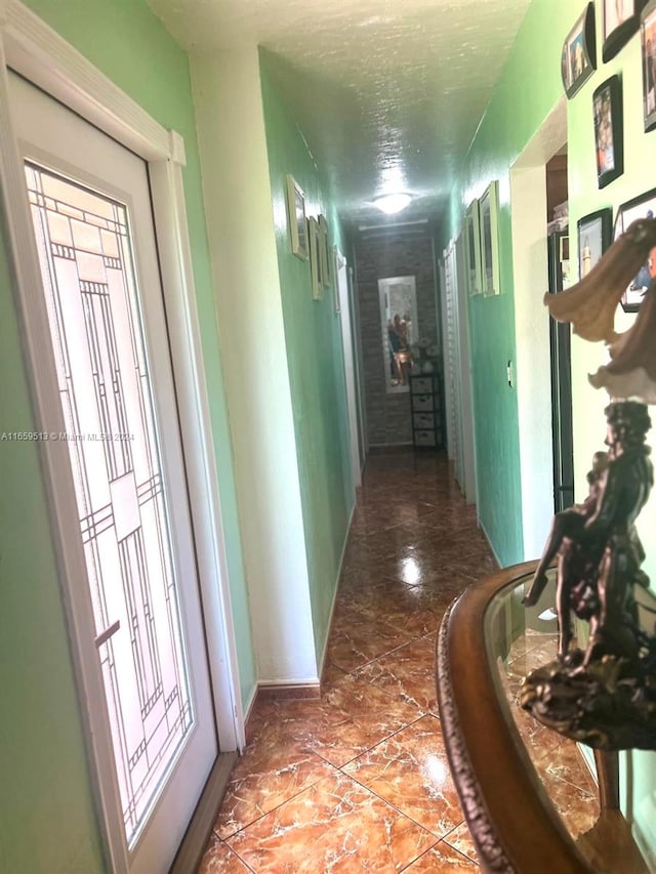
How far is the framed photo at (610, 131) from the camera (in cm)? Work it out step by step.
Endpoints: (606, 79), (608, 184)
Physical size ≈ 22.4 cm
Apparent size = sqrt((608 - 606)^2 + (184 - 79)^2) = 105 px
Focal length ≈ 620 px
Distance = focal length * physical size / apparent size = 620 * 22.4 / 105 = 132.3 cm
